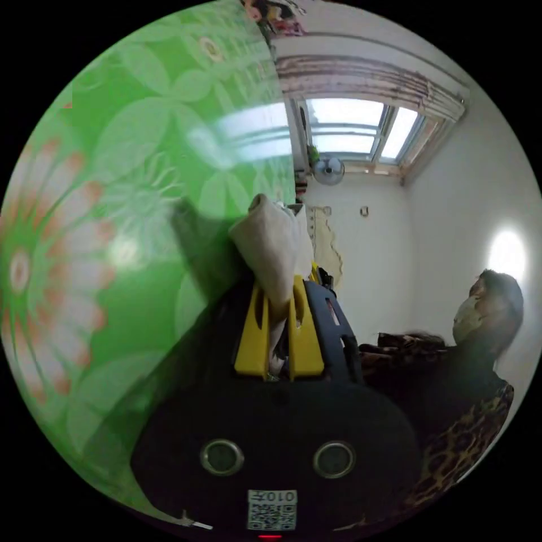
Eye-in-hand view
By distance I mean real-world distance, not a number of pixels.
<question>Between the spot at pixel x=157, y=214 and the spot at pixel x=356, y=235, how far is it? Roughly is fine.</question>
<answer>I'd say 3.9 m.</answer>
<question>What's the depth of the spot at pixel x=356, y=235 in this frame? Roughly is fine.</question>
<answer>It's about 3.4 m away.</answer>
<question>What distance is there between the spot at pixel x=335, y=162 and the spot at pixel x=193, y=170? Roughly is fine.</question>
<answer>I get 3.3 m.</answer>
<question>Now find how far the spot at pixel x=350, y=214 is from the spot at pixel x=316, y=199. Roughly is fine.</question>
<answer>Estimated: 0.9 m.</answer>
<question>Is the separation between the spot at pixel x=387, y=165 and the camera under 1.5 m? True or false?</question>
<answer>false</answer>
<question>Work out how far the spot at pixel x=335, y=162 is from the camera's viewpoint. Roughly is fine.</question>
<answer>2.4 m, roughly.</answer>
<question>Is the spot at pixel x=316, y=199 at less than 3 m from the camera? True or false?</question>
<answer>false</answer>
